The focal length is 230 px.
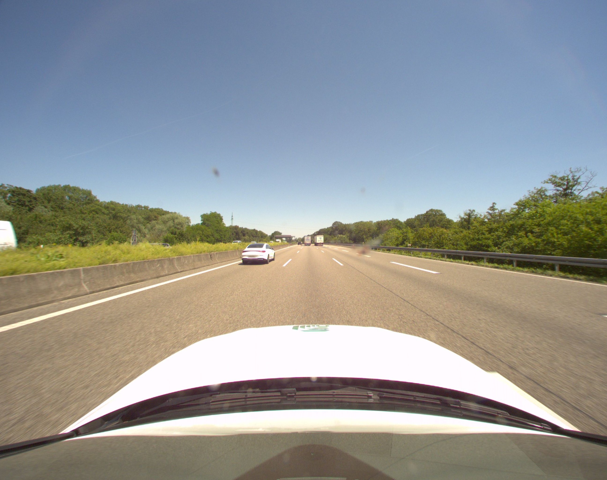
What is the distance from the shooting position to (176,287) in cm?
802

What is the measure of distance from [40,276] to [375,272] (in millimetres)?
11434

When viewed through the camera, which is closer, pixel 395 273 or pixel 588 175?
pixel 395 273

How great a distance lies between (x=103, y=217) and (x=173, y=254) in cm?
7090

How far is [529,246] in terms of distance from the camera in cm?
1267

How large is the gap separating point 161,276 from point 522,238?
19.7m

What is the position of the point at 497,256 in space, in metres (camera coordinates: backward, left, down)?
(-12.63, -10.56, 0.99)

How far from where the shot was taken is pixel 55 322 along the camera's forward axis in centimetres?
447

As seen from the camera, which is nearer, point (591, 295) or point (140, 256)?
point (591, 295)

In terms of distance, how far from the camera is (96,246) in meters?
9.23

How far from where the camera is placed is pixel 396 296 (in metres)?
6.16

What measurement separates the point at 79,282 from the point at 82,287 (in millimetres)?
164

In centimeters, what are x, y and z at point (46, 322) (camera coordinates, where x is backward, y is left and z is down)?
(-450, 517, 164)

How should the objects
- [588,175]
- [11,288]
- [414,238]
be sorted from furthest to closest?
[588,175] → [414,238] → [11,288]

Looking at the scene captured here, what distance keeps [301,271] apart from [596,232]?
13535mm

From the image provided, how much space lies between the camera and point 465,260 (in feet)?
58.3

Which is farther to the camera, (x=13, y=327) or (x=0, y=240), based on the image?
(x=0, y=240)

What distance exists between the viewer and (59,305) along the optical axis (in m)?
5.77

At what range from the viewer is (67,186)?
75.0 metres

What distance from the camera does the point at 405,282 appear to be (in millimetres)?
8305

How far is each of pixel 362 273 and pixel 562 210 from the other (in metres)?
12.2

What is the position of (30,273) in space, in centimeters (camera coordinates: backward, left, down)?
(-594, 726, 90)

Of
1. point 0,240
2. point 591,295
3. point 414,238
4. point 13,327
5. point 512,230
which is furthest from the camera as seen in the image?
point 414,238
